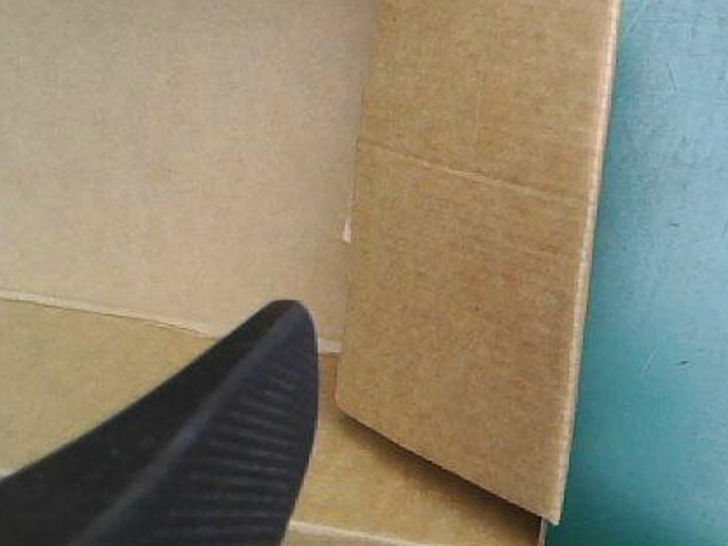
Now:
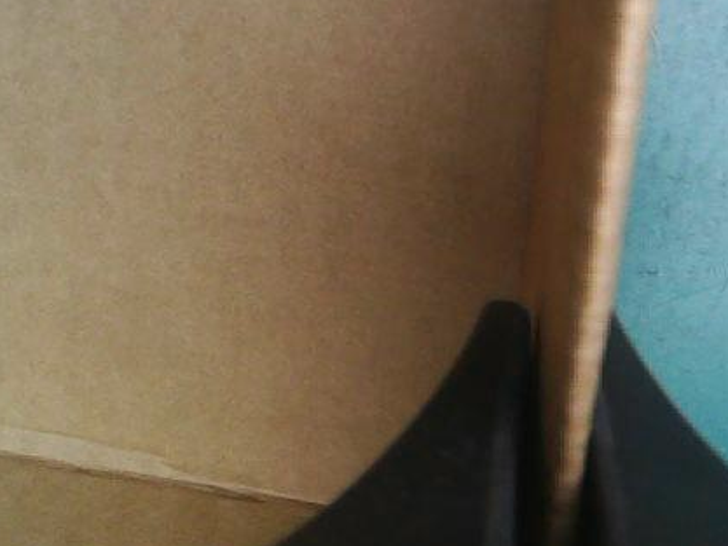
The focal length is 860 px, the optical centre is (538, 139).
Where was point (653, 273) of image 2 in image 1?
[677, 225]
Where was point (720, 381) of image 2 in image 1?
[721, 298]
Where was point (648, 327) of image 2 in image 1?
[673, 260]
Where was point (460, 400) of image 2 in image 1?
on the gripper
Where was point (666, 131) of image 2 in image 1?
[682, 137]
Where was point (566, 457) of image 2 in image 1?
on the gripper
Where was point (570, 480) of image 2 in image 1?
on the gripper
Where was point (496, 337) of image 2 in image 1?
on the gripper
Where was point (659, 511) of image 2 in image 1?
on the gripper
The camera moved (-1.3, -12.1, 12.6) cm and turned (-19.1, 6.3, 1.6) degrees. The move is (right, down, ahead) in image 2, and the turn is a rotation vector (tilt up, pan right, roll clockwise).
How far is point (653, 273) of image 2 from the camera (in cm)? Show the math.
Match in image 1: (677, 225)
Lens distortion: small
Without the rotation = (677, 225) rotated by (19.1, -6.3, -1.6) degrees = (581, -68)
Parallax in y = -68 - 273 = -341 px
Pixels from centre = -68 - 139 = -207 px
Depth = (focal length · move down - pixels from centre · move ahead) / parallax = (860 · (-12.1) - (-207) · 12.6) / (-341) = (-10406 - (-2608.2)) / (-341) = -7797.8 / (-341) = 22.9 cm
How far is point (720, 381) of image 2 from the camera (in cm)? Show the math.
Match in image 1: (721, 298)
Lens distortion: small
Without the rotation = (721, 298) rotated by (19.1, -6.3, -1.6) degrees = (623, 4)
Parallax in y = 4 - 381 = -377 px
Pixels from centre = 4 - 139 = -135 px
Depth = (focal length · move down - pixels from centre · move ahead) / parallax = (860 · (-12.1) - (-135) · 12.6) / (-377) = (-10406 - (-1701)) / (-377) = -8705 / (-377) = 23.1 cm
